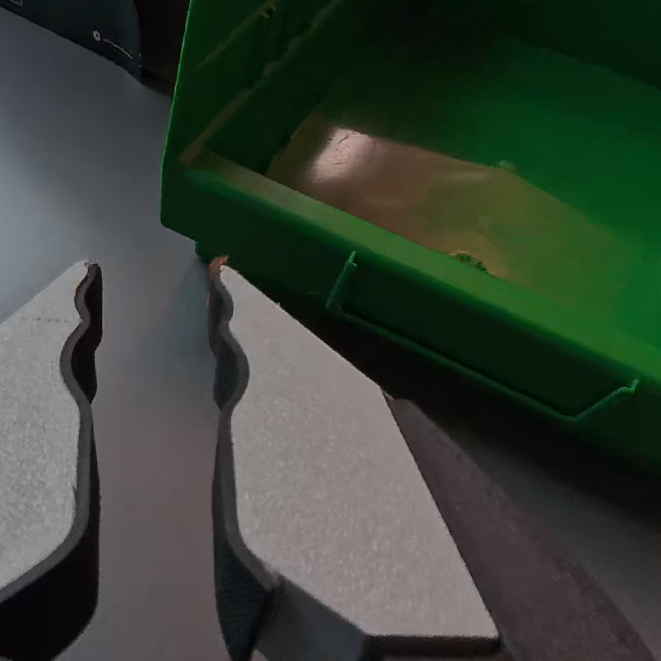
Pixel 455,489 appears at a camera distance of 8.7 centimeters.
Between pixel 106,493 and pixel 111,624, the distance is 3.5 centimeters.
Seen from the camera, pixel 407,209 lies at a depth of 28.8 centimeters.
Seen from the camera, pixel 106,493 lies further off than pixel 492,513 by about 8.7 centimeters.
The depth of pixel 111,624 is 15.3 centimeters.
